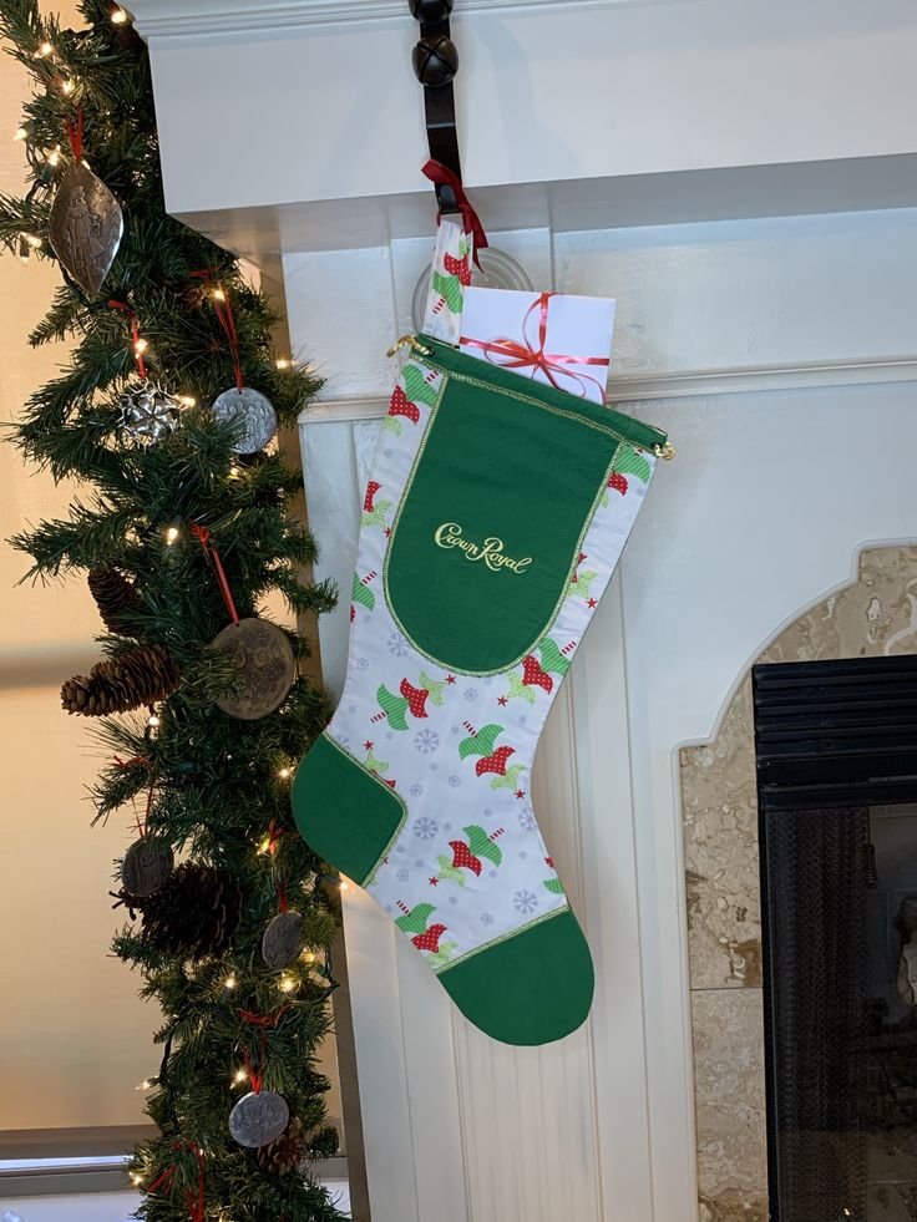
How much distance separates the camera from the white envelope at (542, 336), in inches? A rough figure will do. About 38 inches
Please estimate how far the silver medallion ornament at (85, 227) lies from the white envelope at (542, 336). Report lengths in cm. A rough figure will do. About 30 centimeters
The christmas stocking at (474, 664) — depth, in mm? About 990 millimeters
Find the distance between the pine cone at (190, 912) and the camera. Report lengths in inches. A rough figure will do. About 40 inches
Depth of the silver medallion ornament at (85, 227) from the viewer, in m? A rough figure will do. About 0.94 meters
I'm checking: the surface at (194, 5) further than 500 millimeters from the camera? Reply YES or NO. YES
